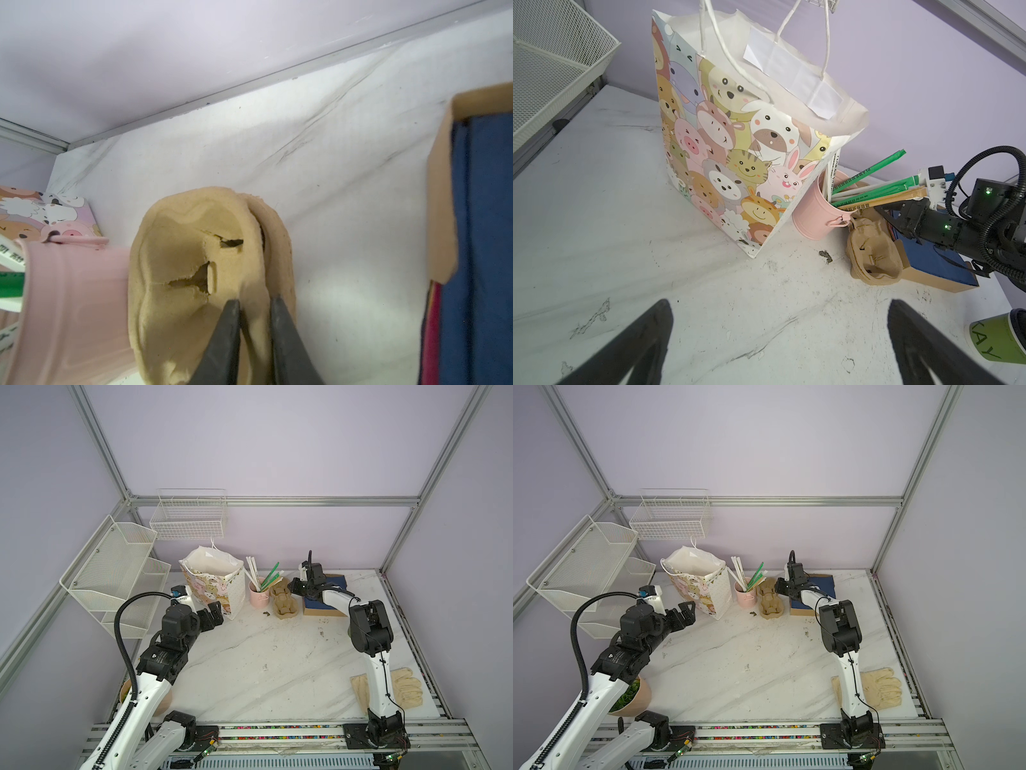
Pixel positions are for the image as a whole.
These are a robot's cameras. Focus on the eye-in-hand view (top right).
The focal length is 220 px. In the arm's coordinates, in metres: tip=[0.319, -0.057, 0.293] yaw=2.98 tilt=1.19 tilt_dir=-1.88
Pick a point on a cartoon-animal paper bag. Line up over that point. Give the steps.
Cartoon-animal paper bag: at (730, 150)
Going straight down, the gripper lands at: (705, 363)
Offset right in the image ≈ -0.033 m, after correcting for the viewing angle (in raw pixels, the point is right of the landing spot)
Offset up in the image ≈ 0.165 m
Image right, in the arm's axes = (cos(yaw), sin(yaw)) = (cos(2.98), sin(2.98)) = (-0.987, 0.161)
Image up, in the arm's axes = (-sin(yaw), cos(yaw)) = (-0.161, -0.987)
Move = offset right * image right + offset up * image up = -0.033 * (-0.987, 0.161) + 0.165 * (-0.161, -0.987) = (0.006, -0.168) m
Goal = tip + move = (0.319, -0.057) + (0.006, -0.168) = (0.325, -0.225) m
Distance to move = sqrt(0.006^2 + (-0.168)^2) = 0.168 m
Lined up already (within 0.02 m)? 0.168 >= 0.02, so no
